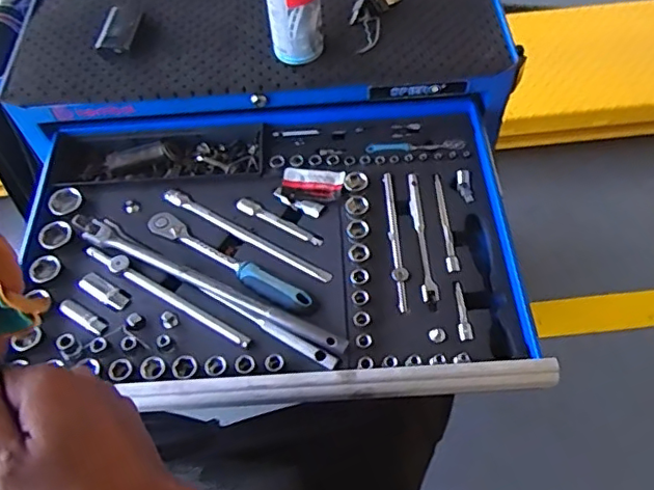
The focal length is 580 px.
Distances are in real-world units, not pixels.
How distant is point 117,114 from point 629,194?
1532 mm

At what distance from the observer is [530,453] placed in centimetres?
143.9

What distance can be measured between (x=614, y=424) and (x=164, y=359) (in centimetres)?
125.6

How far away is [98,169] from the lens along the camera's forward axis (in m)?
0.821

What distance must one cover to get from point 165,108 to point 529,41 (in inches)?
58.81

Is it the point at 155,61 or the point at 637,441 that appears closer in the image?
the point at 155,61

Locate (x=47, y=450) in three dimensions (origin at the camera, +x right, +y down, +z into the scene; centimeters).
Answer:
(-14.9, 10.9, 30.9)

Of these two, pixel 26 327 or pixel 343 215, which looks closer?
pixel 26 327

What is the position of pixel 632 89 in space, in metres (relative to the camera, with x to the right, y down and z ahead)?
(0.946, -0.480, 1.802)

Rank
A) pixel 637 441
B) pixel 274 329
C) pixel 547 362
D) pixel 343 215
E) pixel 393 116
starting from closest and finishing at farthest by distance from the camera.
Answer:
1. pixel 547 362
2. pixel 274 329
3. pixel 343 215
4. pixel 393 116
5. pixel 637 441

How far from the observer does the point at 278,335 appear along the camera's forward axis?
0.649 m

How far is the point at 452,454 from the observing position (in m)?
1.483

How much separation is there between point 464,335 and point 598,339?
1.089m

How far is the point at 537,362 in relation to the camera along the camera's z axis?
582mm

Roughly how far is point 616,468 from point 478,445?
0.322 metres

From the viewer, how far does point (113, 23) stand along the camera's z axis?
78.9cm

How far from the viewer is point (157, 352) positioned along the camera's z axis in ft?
2.110

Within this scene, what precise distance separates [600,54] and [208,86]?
61.52 inches

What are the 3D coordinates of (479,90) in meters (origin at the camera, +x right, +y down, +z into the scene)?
(0.202, -0.205, 0.773)

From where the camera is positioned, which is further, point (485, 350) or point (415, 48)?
point (415, 48)

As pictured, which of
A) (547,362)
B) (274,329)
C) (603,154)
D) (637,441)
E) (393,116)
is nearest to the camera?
(547,362)

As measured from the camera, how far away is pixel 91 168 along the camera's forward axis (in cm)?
82.1

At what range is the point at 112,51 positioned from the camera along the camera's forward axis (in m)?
0.778
